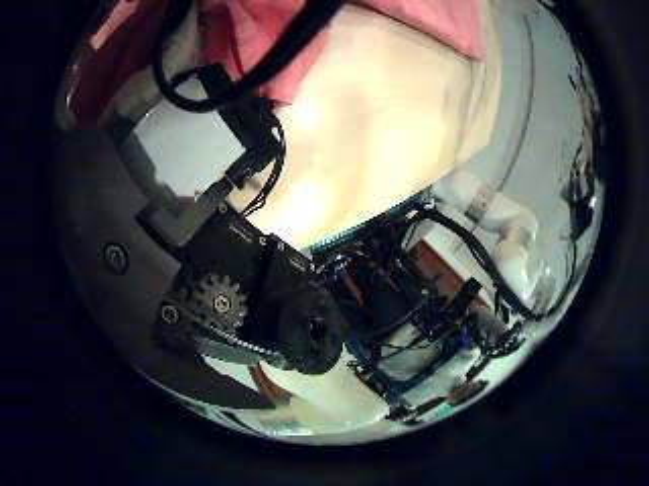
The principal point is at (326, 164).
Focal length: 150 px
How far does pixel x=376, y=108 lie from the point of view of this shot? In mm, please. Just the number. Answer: 129
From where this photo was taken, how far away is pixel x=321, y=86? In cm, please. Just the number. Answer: 10.1
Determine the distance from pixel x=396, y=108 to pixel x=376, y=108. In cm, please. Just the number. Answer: 2.7
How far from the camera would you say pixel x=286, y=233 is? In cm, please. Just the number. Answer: 15.6
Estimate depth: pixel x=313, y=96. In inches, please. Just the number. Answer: 4.0
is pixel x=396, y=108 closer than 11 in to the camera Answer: yes
